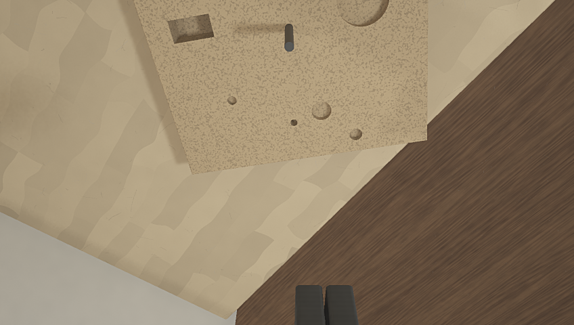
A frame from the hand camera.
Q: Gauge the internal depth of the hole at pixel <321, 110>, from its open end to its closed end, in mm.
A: 5
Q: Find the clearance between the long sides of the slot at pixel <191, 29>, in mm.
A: 14
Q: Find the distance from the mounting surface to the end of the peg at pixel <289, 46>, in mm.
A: 45
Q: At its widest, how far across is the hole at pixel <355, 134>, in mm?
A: 9
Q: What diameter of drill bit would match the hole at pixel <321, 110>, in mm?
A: 14
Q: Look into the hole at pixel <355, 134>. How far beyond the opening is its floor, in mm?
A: 5
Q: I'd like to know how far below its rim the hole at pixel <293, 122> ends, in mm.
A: 6
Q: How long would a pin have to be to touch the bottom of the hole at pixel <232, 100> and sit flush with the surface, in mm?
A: 4
